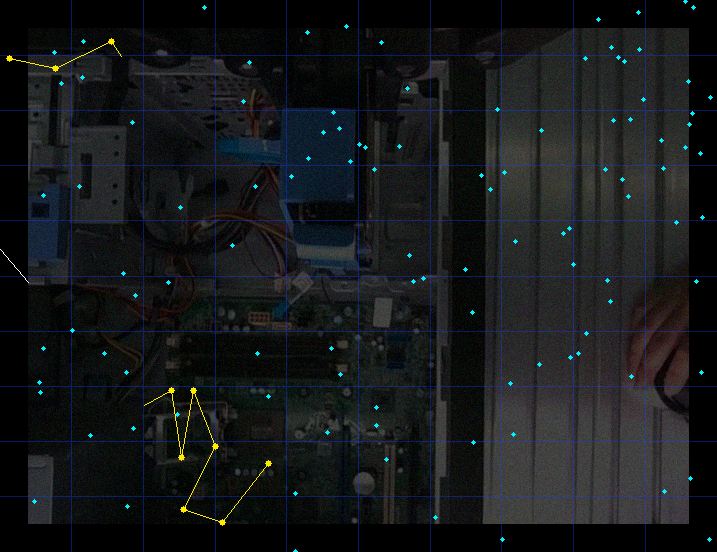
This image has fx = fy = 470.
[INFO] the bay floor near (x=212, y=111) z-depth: 14 inches
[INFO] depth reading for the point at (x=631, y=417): 17 inches
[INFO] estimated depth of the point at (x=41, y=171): 11 inches
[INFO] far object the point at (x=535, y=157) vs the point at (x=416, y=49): The point at (x=535, y=157)
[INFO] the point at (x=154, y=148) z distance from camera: 16 inches
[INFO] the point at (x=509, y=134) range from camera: 18 inches
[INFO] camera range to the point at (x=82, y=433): 13 inches
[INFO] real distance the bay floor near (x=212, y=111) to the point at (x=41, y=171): 5 inches
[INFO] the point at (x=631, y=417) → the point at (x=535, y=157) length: 10 inches
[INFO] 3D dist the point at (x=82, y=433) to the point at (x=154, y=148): 9 inches
